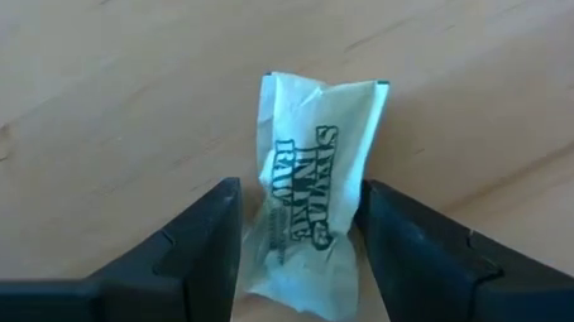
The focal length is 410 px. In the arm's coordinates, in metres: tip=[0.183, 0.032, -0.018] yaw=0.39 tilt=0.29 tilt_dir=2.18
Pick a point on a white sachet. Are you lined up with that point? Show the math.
White sachet: at (317, 119)
Spot straight below the gripper: (304, 196)
Offset right in the picture ≈ 0.002 m
Offset up in the picture ≈ 0.022 m
Picture right, in the arm's axes = (cos(yaw), sin(yaw)) = (cos(0.39), sin(0.39)) = (0.925, 0.380)
Picture up, in the arm's axes = (-sin(yaw), cos(yaw)) = (-0.380, 0.925)
Move = offset right · picture right + offset up · picture up = 0.002 · (0.925, 0.380) + 0.022 · (-0.380, 0.925) = (-0.007, 0.021) m
Goal = tip + move = (0.183, 0.032) + (-0.007, 0.021) = (0.176, 0.053) m
Length of the move = √((-0.007)² + 0.021²) = 0.022 m
Lined up (within 0.02 m)? 0.022 ≥ 0.02, so no
